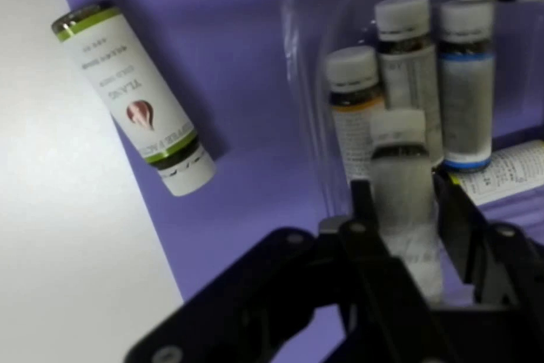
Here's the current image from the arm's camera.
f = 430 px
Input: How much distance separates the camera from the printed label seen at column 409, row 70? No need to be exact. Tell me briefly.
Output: Roughly 17 cm.
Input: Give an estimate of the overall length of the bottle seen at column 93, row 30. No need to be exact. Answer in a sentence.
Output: I'd guess 8 cm.
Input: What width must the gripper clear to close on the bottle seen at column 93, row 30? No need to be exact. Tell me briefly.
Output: 2 cm
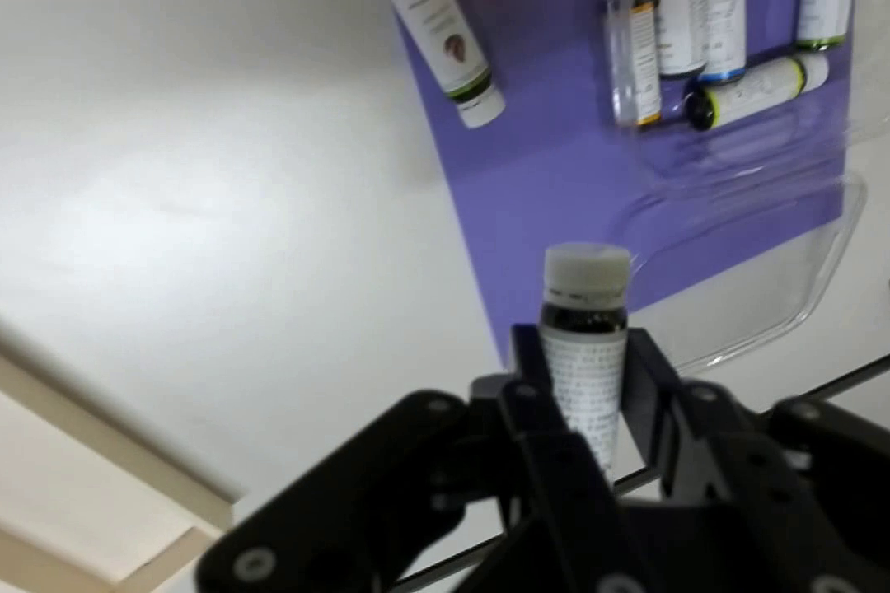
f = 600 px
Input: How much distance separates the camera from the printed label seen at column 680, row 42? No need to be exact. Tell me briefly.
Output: Roughly 29 cm.
